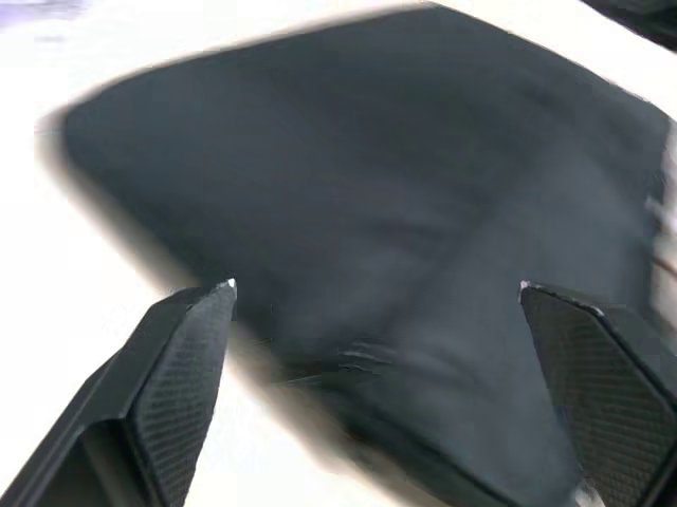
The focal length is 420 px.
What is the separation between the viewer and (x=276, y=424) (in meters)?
0.153

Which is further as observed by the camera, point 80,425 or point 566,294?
point 566,294

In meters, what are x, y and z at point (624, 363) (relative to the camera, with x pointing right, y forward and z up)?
(0.045, 0.065, -0.017)

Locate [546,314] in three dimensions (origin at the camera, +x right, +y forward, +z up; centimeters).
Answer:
(4.5, 9.0, -1.3)

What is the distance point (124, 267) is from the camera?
191 mm

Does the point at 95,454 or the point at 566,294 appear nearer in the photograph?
the point at 95,454

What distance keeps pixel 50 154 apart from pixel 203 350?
0.212m

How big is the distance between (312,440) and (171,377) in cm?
9.9

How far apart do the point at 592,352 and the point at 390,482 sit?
3.96 inches

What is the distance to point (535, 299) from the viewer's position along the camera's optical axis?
0.313 feet

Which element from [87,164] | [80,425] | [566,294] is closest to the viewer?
[80,425]

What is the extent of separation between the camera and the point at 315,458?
0.149 metres

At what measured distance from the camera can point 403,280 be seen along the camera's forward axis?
172mm

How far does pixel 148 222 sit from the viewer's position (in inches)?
7.81

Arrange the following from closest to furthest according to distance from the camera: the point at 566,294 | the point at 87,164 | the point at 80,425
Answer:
the point at 80,425, the point at 566,294, the point at 87,164

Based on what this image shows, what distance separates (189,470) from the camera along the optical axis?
0.075m

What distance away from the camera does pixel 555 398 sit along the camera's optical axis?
0.086 meters

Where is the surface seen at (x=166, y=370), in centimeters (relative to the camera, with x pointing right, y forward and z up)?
(-2.7, 6.6, -1.8)

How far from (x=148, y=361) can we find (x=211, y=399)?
0.027 metres

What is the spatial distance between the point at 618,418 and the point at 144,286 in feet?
0.583

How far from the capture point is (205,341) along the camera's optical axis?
0.272 ft

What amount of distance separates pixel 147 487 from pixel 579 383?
0.076 metres
